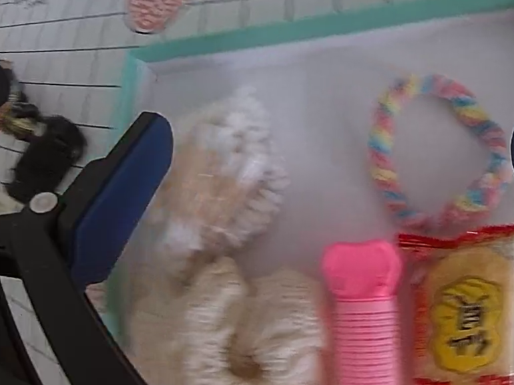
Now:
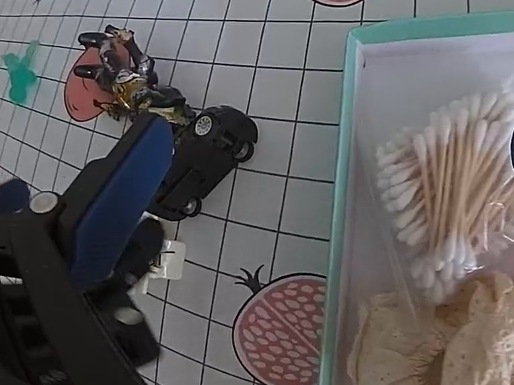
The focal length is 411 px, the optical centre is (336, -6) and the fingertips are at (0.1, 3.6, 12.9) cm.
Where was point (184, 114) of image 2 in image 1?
[34, 122]
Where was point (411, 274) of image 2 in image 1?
[162, 251]
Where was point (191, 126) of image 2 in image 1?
[34, 131]
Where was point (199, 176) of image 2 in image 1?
[48, 172]
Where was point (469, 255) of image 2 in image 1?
[193, 237]
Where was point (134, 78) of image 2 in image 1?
[10, 99]
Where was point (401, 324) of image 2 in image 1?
[158, 292]
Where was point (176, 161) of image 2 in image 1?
[25, 158]
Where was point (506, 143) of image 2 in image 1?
[222, 143]
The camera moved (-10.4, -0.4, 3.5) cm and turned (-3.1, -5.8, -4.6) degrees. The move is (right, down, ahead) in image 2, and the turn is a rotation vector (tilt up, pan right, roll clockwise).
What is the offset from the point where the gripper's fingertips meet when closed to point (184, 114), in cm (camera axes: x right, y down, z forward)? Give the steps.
Match in image 1: (34, 122)
Lens distortion: too large to triangulate
Depth by eye: about 20.2 cm
Right of the camera: about -8.2 cm
Down from the camera: about 6.5 cm
From the fingertips = (right, down, depth) - fingertips = (-8.2, 6.5, 20.2) - (0.1, 3.6, 12.9) = (-8.3, 2.9, 7.3) cm
Would closing now pinch that exact spot? no
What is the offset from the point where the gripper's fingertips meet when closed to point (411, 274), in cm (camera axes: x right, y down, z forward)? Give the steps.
Match in image 1: (162, 251)
Lens distortion: too large to triangulate
Depth by eye: about 13.1 cm
Right of the camera: about 2.9 cm
Down from the camera: about 11.0 cm
From the fingertips = (right, down, depth) - fingertips = (2.9, 11.0, 13.1) - (0.1, 3.6, 12.9) = (2.8, 7.4, 0.2) cm
Would closing now pinch that exact spot? no
